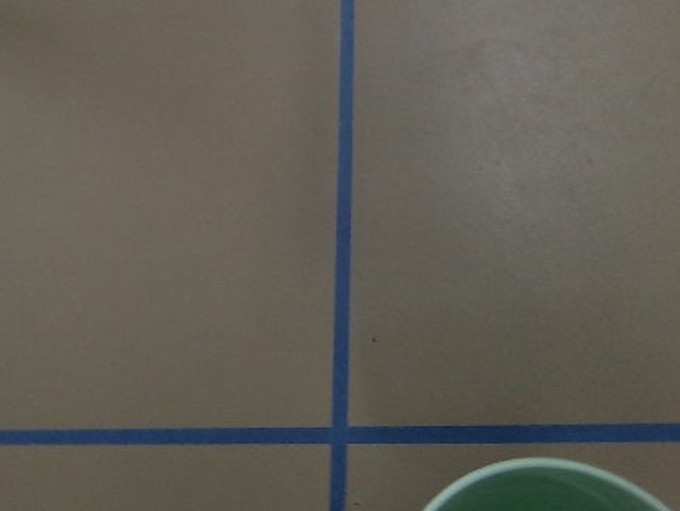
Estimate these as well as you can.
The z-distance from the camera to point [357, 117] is 46.9cm.
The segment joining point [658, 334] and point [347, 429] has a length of 18.7cm.
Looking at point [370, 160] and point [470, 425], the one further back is point [370, 160].
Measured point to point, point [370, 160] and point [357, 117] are 3.5cm apart.
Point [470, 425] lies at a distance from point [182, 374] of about 18.5cm.
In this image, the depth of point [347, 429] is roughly 40.7cm.
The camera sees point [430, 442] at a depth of 39.5cm.
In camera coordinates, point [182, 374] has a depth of 43.9cm.
